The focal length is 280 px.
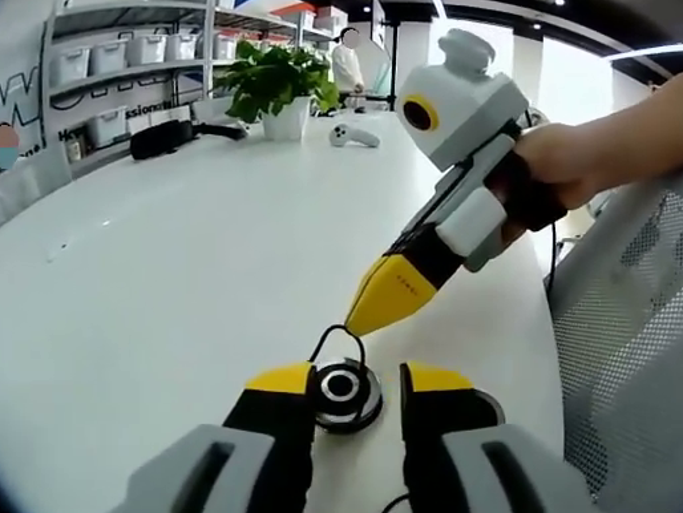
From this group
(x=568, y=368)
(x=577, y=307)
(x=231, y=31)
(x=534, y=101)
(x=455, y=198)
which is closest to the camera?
(x=455, y=198)

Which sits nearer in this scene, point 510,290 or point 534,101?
point 510,290

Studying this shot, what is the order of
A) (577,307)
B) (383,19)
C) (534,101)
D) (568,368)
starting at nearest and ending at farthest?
(568,368)
(577,307)
(383,19)
(534,101)

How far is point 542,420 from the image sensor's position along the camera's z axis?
116mm

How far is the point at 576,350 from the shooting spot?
16.3 centimetres

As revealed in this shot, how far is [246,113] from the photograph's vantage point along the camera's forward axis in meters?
0.670

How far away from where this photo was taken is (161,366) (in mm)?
153

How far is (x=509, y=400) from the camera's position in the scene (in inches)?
5.25

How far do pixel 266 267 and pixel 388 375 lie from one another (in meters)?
0.147

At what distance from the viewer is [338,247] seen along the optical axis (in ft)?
0.912

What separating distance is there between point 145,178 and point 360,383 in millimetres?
627

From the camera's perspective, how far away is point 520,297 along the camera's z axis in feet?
0.691

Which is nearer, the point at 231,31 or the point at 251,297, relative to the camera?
the point at 251,297

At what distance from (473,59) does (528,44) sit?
239.03 inches

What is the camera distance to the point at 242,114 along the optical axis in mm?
673

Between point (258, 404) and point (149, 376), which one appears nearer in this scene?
point (258, 404)

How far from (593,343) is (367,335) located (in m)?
0.188

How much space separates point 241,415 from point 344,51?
3312 millimetres

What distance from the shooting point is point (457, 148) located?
0.502ft

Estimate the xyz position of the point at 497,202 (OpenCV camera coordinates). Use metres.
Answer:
(0.081, -0.027, 0.128)

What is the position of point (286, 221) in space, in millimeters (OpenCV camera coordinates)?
(-66, -41, 326)

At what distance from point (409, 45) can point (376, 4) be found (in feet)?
12.408

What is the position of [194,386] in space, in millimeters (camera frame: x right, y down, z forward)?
(-93, 82, 146)
